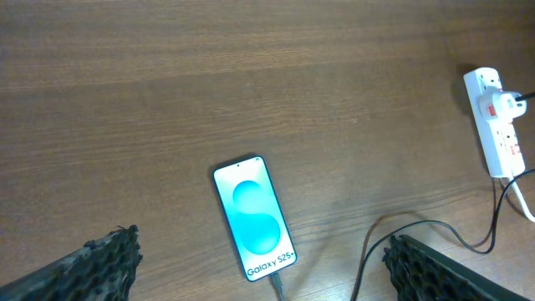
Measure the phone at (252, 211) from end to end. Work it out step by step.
Real size ≈ 15.7 cm
Edges: (235, 163), (273, 272)
Apparent size = √((273 − 235)² + (272 − 163)²) = 115 px
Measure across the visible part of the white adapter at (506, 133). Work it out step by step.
Real size ≈ 20.4 cm
Edges: (489, 68), (517, 174)
Apparent size = √((517 − 489)² + (174 − 68)²) = 110 px
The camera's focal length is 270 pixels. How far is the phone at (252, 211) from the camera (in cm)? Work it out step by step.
Distance = focal length × real size ÷ apparent size = 270 × 15.7 ÷ 115 = 36.9 cm
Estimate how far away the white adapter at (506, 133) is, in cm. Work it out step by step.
Distance = focal length × real size ÷ apparent size = 270 × 20.4 ÷ 110 = 50.1 cm
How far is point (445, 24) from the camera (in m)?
0.539
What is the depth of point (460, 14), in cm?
55.5
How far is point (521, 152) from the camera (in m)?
0.536
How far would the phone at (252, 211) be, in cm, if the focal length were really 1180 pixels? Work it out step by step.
Distance = focal length × real size ÷ apparent size = 1180 × 15.7 ÷ 115 = 161.1 cm
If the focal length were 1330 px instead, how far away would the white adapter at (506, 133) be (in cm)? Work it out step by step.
Distance = focal length × real size ÷ apparent size = 1330 × 20.4 ÷ 110 = 246.7 cm
